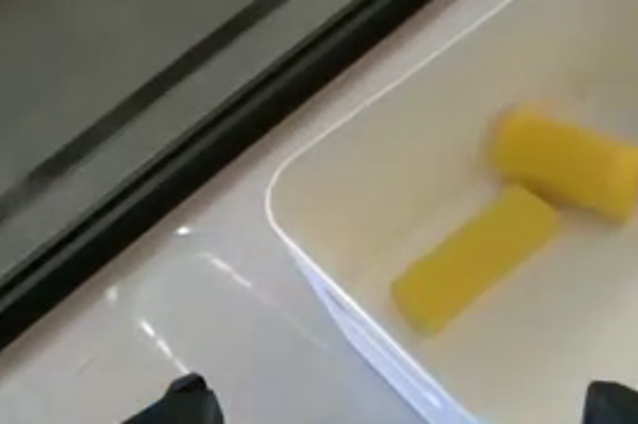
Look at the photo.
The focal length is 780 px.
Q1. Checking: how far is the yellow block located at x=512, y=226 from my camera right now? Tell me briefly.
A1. Depth: 327 mm.

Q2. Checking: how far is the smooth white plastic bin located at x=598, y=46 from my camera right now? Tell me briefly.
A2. 342 mm from the camera.

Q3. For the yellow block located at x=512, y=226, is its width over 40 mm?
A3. nope

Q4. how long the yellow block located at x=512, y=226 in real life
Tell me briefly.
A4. It measures roughly 76 mm.

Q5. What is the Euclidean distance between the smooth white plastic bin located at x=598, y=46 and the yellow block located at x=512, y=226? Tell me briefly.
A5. Just about 92 mm.

